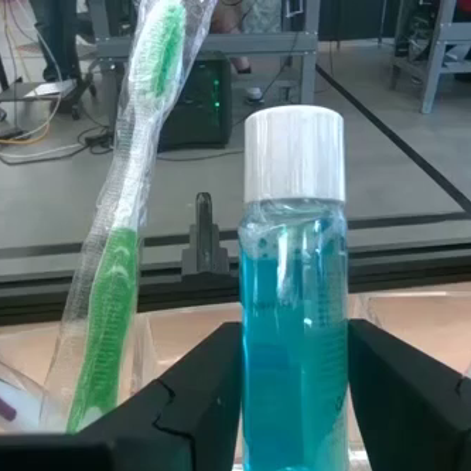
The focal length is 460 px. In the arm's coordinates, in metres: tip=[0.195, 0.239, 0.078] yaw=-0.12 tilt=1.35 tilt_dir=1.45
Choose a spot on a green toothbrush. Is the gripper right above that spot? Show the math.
Green toothbrush: pixel (123, 241)
Going straight down, the gripper lands at: (298, 338)
Gap right in the image ≈ -0.047 m
Gap up in the image ≈ 0.026 m
Image right, in the arm's axes = (cos(yaw), sin(yaw)) = (cos(-0.12), sin(-0.12)) = (0.993, -0.120)
Image up, in the arm's axes = (-sin(yaw), cos(yaw)) = (0.120, 0.993)
Move = gap right × image right + gap up × image up = -0.047 × (0.993, -0.120) + 0.026 × (0.120, 0.993) = (-0.044, 0.031) m
Target = tip + move = (0.195, 0.239) + (-0.044, 0.031) = (0.151, 0.270) m
Distance to move = √((-0.044)² + 0.031²) = 0.054 m
Lined up (within 0.02 m)? 0.054 ≥ 0.02, so no
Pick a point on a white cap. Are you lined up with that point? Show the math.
White cap: pixel (294, 156)
Going straight down, the gripper lands at: (298, 338)
Gap right in the image ≈ -0.004 m
Gap up in the image ≈ 0.008 m
Image right, in the arm's axes = (cos(yaw), sin(yaw)) = (cos(-0.12), sin(-0.12)) = (0.993, -0.120)
Image up, in the arm's axes = (-sin(yaw), cos(yaw)) = (0.120, 0.993)
Move = gap right × image right + gap up × image up = -0.004 × (0.993, -0.120) + 0.008 × (0.120, 0.993) = (-0.003, 0.008) m
Target = tip + move = (0.195, 0.239) + (-0.003, 0.008) = (0.192, 0.247) m
Distance to move = √((-0.003)² + 0.008²) = 0.009 m
Lined up (within 0.02 m)? 0.009 < 0.02, so yes
